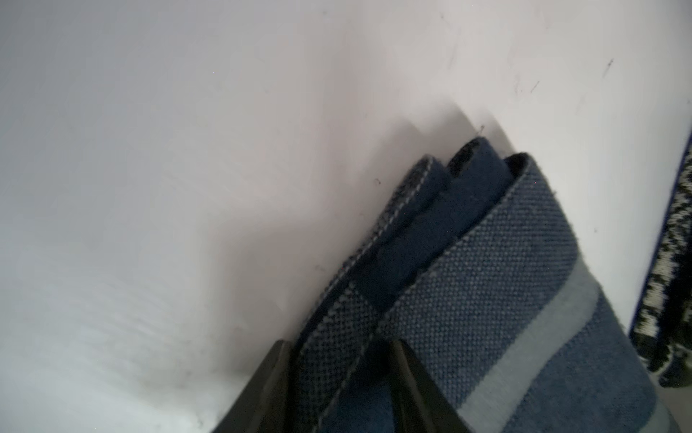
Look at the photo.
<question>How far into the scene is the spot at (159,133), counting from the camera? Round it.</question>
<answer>About 7 centimetres.</answer>
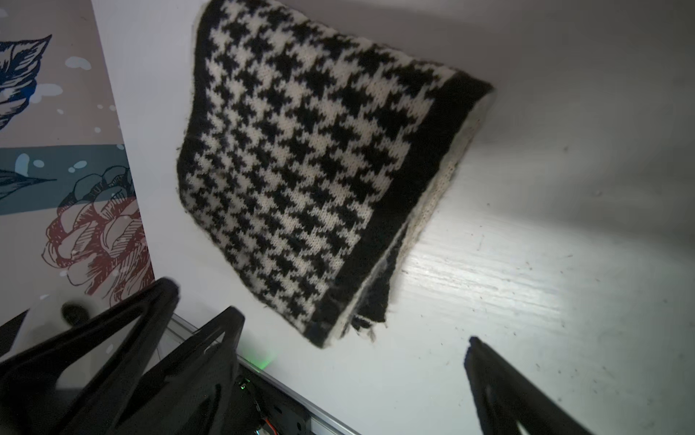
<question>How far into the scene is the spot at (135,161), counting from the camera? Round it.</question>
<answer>About 36 centimetres.</answer>
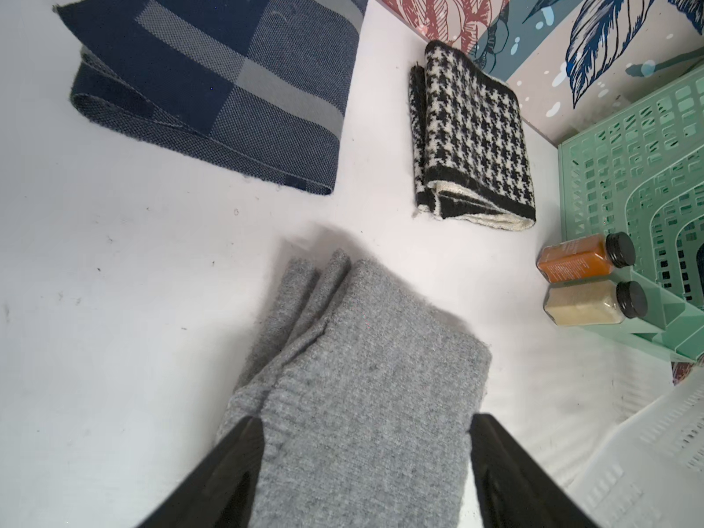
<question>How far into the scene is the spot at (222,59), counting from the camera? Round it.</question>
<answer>About 27 centimetres.</answer>
